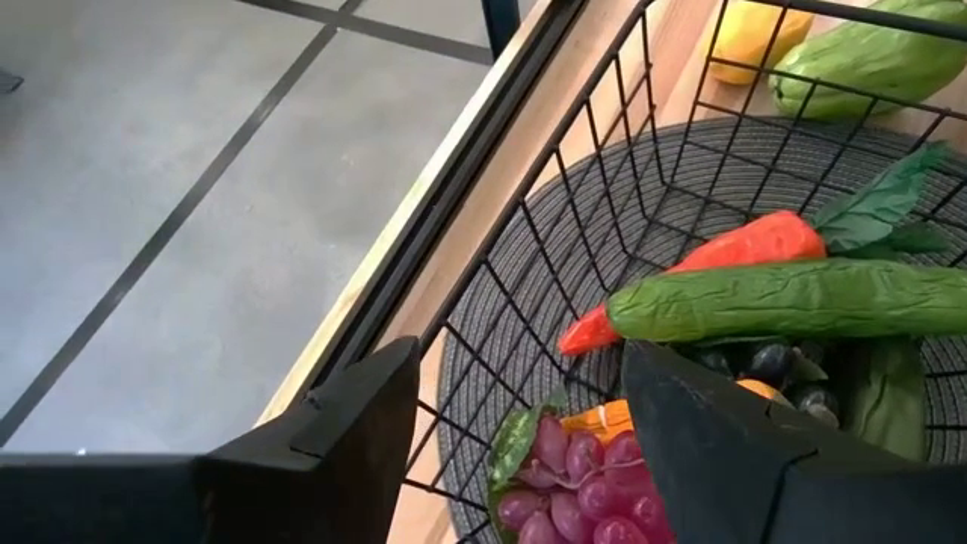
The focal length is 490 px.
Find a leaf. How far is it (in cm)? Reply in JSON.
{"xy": [854, 221], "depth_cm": 24.3}
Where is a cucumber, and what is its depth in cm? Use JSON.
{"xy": [831, 296], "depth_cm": 20.9}
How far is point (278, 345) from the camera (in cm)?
127.4
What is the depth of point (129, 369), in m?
1.334
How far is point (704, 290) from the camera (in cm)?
22.3
